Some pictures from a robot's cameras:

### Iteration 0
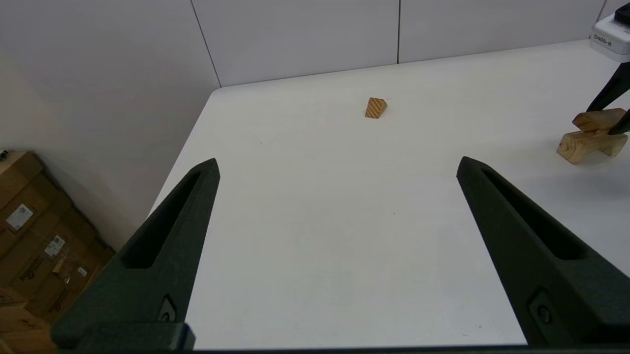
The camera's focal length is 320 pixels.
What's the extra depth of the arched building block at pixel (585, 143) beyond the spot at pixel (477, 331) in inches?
Roughly 4.4 inches.

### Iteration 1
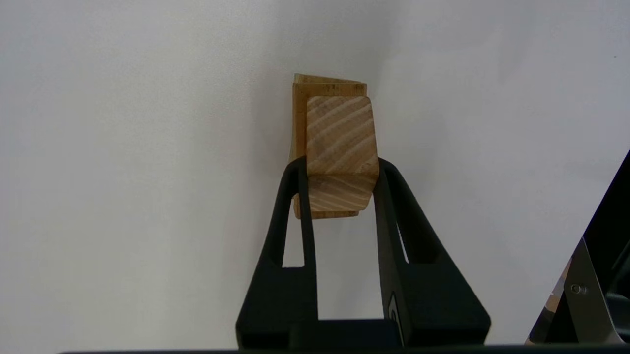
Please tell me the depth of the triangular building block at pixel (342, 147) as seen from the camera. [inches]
Roughly 4.6 inches.
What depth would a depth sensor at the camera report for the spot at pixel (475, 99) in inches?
Roughly 7.1 inches.
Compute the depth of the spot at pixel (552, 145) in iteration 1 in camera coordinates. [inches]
Roughly 7.7 inches.
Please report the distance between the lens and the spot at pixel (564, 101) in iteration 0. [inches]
Roughly 20.0 inches.
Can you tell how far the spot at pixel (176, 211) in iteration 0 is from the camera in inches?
Roughly 3.7 inches.
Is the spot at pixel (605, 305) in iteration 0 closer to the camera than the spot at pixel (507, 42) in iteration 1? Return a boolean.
True
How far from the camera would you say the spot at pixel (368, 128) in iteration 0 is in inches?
Roughly 20.4 inches.
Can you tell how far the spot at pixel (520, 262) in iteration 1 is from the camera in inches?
Roughly 8.8 inches.
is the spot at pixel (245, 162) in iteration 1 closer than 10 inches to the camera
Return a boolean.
True
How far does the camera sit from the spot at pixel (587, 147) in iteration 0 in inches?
Roughly 15.0 inches.
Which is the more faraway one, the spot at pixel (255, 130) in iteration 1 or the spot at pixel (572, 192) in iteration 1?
The spot at pixel (572, 192) in iteration 1.
